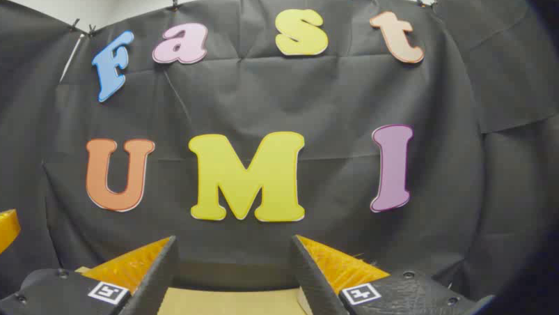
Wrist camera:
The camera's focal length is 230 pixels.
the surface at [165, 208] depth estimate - 65.9 centimetres
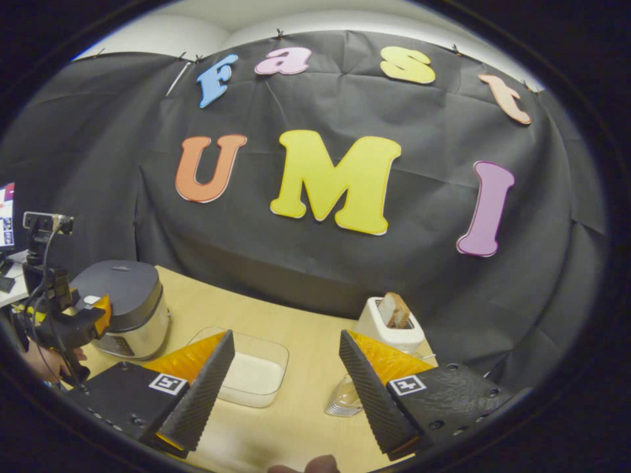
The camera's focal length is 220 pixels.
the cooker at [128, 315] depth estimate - 25.9 centimetres
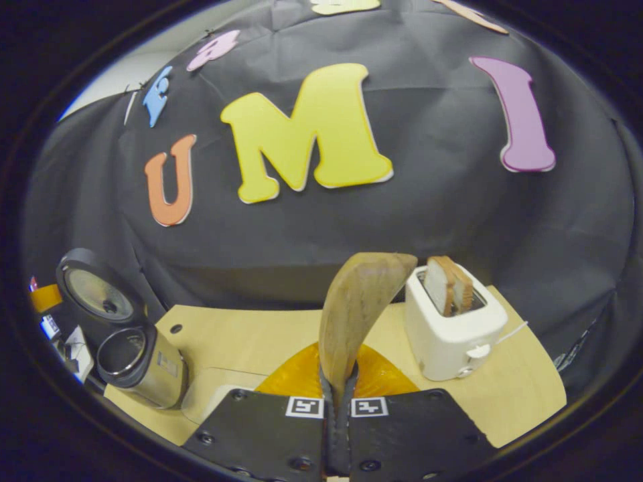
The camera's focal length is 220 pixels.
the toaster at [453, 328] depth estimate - 22.6 centimetres
